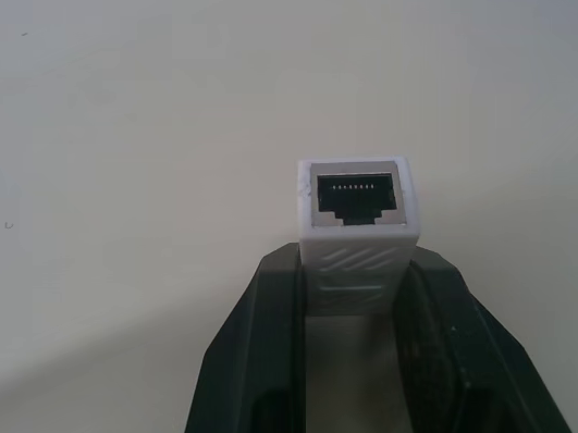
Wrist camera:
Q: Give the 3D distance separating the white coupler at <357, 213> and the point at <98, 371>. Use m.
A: Approximately 0.063 metres.
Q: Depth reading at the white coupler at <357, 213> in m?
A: Approximately 0.075 metres.
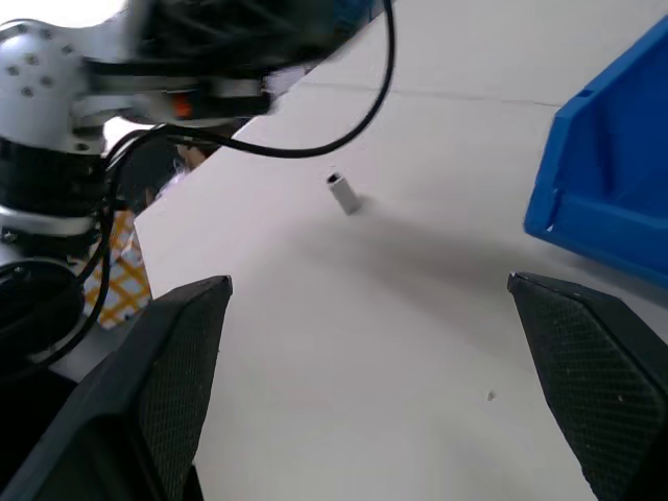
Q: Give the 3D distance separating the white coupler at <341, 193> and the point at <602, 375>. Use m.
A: Approximately 0.304 metres.
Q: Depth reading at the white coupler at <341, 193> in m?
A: Approximately 0.361 metres.
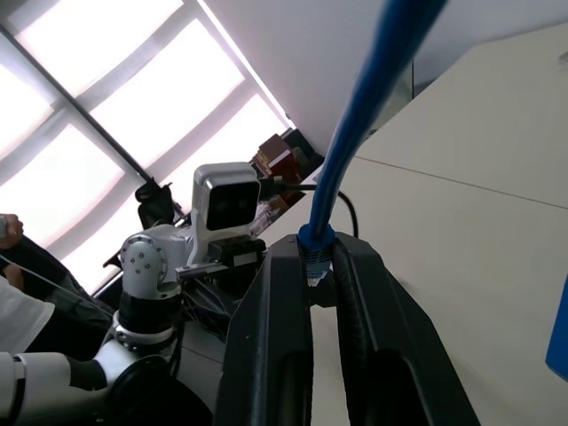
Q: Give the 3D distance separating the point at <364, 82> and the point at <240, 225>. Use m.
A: Approximately 0.213 metres.
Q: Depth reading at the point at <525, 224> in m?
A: Approximately 0.353 metres.
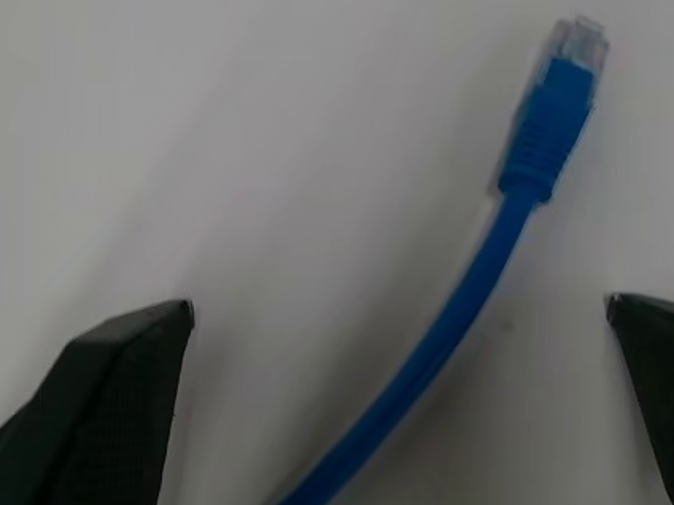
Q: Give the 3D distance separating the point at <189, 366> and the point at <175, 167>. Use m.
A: Approximately 0.039 metres.
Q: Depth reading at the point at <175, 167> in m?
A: Approximately 0.122 metres.
